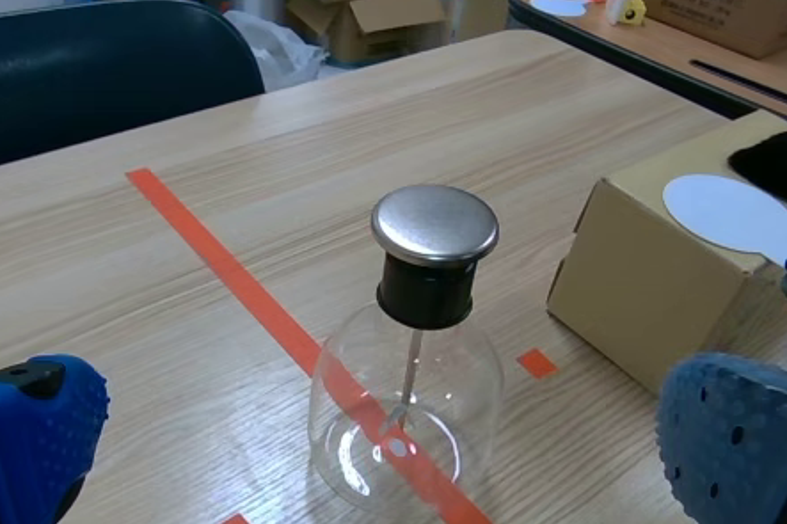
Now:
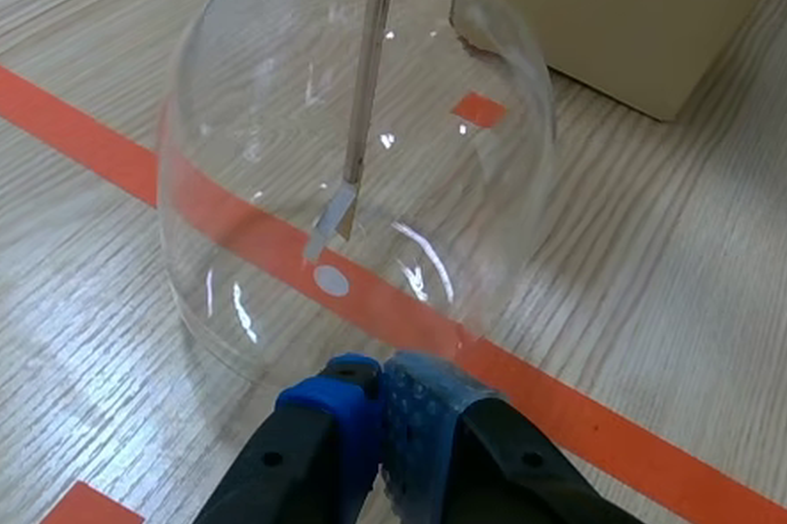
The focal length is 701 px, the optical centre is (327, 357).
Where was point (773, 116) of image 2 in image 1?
hidden
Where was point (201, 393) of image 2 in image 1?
[308, 489]
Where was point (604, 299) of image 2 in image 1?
[558, 500]
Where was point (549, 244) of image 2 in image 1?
[538, 459]
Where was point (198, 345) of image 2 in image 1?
[314, 465]
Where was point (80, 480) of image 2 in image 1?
[239, 513]
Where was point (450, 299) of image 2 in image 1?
[457, 475]
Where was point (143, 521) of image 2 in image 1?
out of view
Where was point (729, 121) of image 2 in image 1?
hidden
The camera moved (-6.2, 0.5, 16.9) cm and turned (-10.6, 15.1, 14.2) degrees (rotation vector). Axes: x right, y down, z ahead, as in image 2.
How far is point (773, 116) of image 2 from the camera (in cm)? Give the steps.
In image 1: hidden, so can't triangulate
Depth by eye ≈ 29.7 cm
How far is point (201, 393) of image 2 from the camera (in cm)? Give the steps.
In image 1: (308, 489)
Lens distortion: small
With the camera's turn undone = (308, 489) rotated by (10.6, -15.1, -14.2) degrees = (139, 385)
Shift in x = 139 - 201 = -62 px
Pixels from centre = 139 - 327 = -188 px
Depth = (focal length · move right - pixels from centre · move ahead) / shift = (701 · (-6.2) - (-188) · 16.9) / (-62) = (-4346.2 - (-3177.2)) / (-62) = -1169 / (-62) = 18.9 cm
